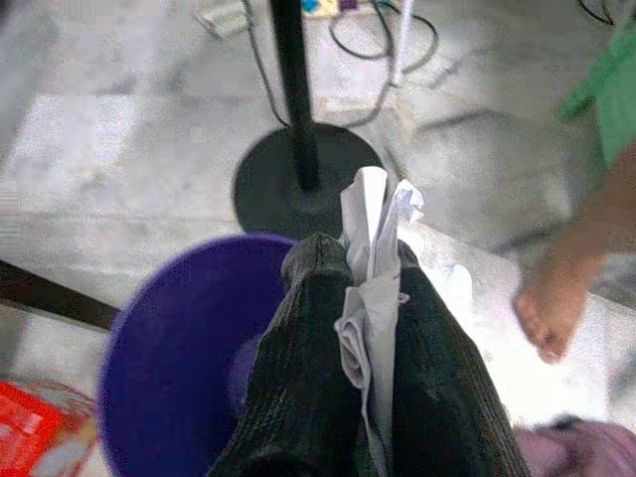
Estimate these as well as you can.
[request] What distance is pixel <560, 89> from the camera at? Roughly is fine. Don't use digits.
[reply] Eighty-four centimetres
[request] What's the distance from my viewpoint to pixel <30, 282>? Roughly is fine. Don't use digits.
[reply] Forty-seven centimetres
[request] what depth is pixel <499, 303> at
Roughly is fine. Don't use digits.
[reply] Sixty-eight centimetres
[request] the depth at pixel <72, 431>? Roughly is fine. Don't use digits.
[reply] Fifty-four centimetres
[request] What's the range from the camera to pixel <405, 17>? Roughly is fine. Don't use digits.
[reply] Seventy-six centimetres
